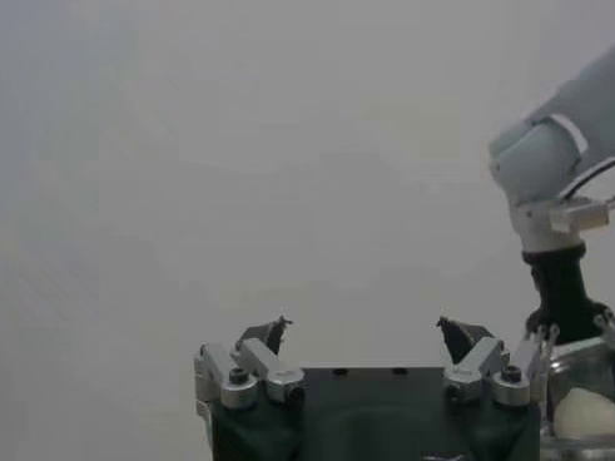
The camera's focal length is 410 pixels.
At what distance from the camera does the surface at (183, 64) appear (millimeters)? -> 761 mm
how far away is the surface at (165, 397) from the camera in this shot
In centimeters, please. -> 70.7 cm
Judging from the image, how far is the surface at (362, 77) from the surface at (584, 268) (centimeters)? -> 54.6 cm
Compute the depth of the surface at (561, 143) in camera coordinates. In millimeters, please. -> 375 mm
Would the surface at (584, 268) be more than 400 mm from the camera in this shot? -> yes
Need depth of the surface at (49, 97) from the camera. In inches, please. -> 29.5 in
